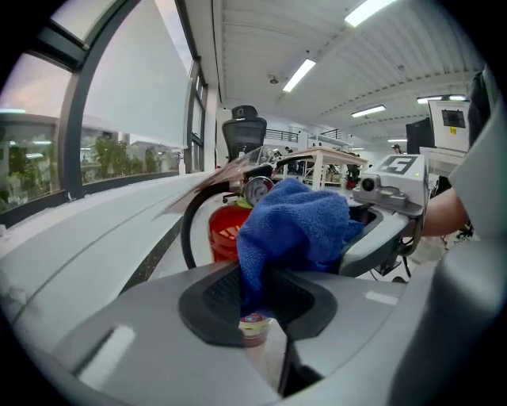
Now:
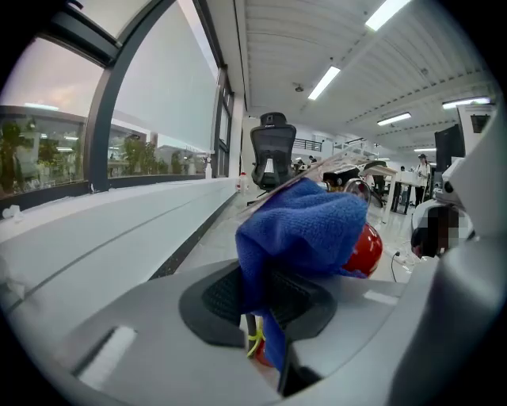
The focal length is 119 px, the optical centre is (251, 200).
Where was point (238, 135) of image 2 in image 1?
[212, 127]
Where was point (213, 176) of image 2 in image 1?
[187, 171]
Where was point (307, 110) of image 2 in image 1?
[282, 102]
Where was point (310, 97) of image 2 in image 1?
[285, 89]
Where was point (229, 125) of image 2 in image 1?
[202, 118]
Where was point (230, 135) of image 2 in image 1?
[203, 128]
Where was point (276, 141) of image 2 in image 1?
[247, 134]
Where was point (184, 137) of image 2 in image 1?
[156, 134]
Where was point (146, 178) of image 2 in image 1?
[120, 180]
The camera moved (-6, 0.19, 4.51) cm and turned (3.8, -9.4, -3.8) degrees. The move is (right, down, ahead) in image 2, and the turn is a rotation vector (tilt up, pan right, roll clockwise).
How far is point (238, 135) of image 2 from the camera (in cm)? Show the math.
Match in image 1: (212, 127)
Lens distortion: too large to triangulate
Depth ≈ 265.6 cm
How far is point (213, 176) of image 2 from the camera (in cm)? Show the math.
Match in image 1: (187, 171)
Lens distortion: too large to triangulate
Depth ≈ 187.0 cm
